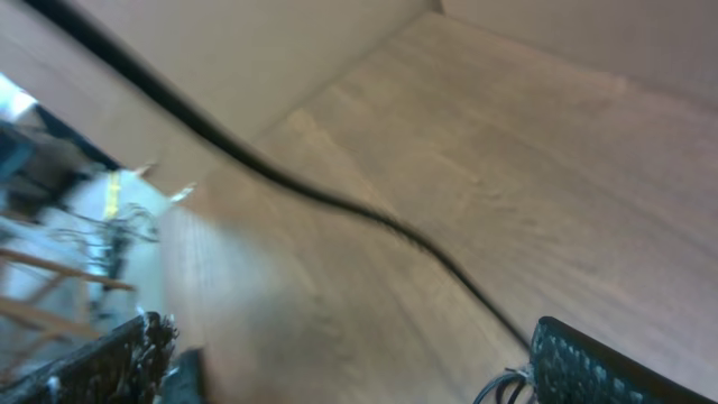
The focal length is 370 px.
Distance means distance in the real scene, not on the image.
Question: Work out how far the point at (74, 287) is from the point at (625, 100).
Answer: 265.0 centimetres

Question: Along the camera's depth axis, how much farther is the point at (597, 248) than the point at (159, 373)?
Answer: 30.9 centimetres

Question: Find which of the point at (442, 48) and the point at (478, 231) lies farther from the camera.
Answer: the point at (442, 48)

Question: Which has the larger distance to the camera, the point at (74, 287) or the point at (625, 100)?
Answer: the point at (74, 287)

